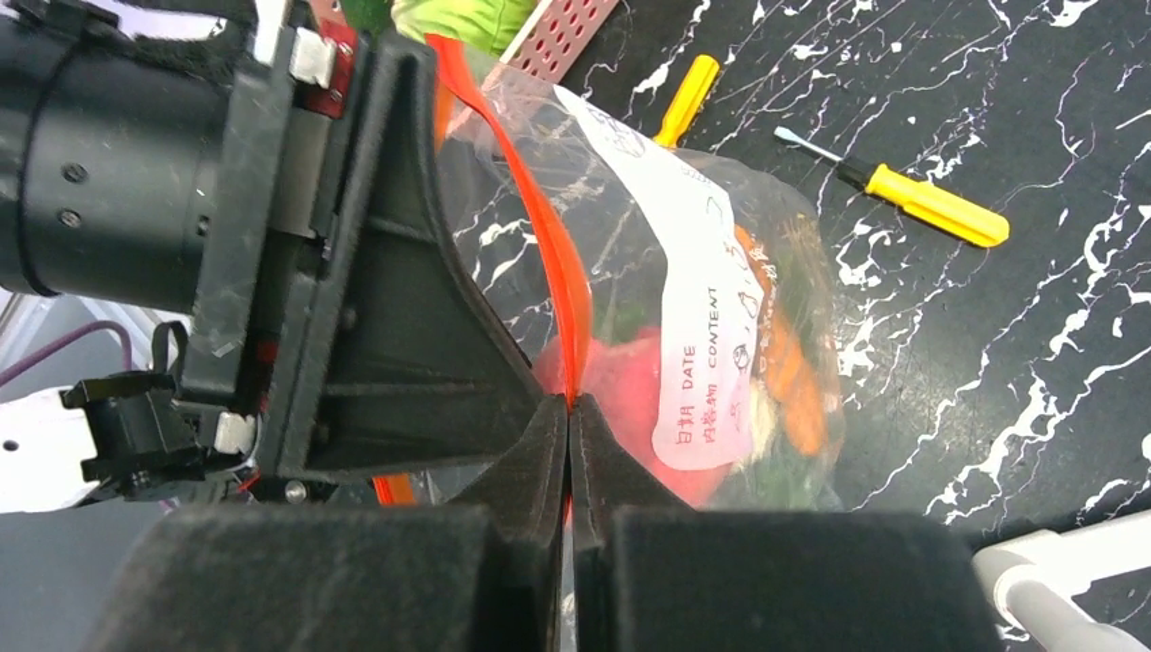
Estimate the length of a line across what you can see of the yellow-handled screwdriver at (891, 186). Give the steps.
Physical size ≈ 14.8 cm
Opposite edges: (775, 133), (1006, 238)
Apparent size = √((1006 - 775)² + (238 - 133)²) = 254 px
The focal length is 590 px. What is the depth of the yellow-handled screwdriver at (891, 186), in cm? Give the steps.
Distance = focal length · physical size / apparent size = 590 · 14.8 / 254 = 34.4 cm
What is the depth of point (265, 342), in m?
0.136
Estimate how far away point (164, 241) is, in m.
0.123
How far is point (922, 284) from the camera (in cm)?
36.1
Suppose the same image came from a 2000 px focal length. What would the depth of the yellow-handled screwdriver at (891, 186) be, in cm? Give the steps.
Distance = focal length · physical size / apparent size = 2000 · 14.8 / 254 = 116.5 cm
